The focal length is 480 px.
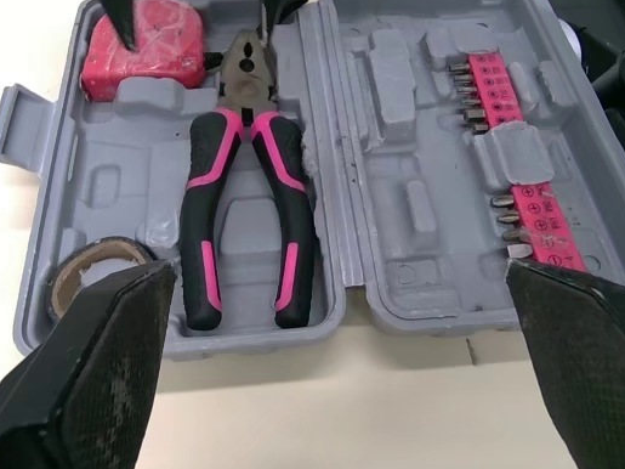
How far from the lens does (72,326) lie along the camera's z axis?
2.63 inches

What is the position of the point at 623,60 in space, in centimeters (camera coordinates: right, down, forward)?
(17.5, -9.8, 26.8)

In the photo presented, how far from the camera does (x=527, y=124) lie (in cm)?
21.2

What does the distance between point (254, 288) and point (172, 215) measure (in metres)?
0.045

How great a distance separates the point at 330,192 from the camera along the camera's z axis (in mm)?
195

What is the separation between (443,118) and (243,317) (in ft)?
0.446

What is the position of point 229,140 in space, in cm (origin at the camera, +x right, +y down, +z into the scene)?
(-3.6, -4.1, 20.8)

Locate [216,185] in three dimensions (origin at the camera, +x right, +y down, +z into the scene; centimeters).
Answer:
(-4.0, -2.0, 19.8)

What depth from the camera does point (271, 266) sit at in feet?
0.646

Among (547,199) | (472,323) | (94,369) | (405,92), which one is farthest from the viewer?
(405,92)

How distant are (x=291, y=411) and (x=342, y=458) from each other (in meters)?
0.024

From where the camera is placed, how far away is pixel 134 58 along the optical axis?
9.02 inches

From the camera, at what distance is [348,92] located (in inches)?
8.61

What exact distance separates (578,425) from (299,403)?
4.51 inches

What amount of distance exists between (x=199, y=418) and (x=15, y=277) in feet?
0.335

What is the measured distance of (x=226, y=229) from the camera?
203mm

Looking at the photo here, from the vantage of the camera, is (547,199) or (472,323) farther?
(547,199)

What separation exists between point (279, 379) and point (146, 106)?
13.9 cm

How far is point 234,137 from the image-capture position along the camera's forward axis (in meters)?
0.210

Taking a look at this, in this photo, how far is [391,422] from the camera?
17.3cm

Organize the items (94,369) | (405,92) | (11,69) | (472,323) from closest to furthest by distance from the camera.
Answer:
(94,369)
(472,323)
(405,92)
(11,69)

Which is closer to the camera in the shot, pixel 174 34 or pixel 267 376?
pixel 267 376

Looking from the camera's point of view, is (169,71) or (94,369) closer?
(94,369)
